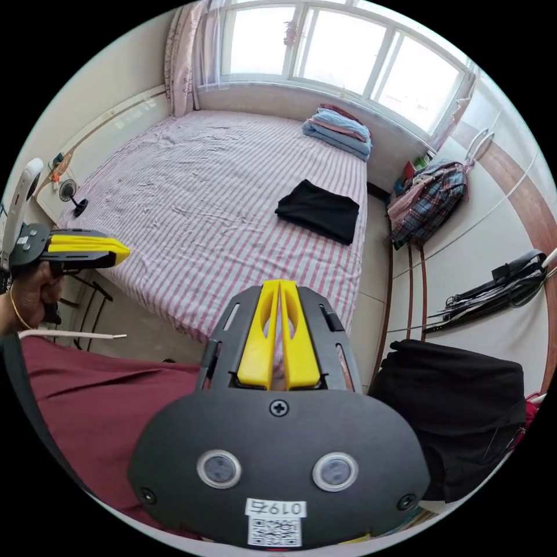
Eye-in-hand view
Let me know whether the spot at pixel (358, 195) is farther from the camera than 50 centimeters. yes
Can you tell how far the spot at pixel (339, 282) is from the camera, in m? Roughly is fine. 0.59
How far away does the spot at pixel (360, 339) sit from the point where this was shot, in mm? 1140
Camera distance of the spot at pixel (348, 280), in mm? 603
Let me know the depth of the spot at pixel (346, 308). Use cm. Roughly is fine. 57
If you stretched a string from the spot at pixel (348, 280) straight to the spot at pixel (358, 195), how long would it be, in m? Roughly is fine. 0.57
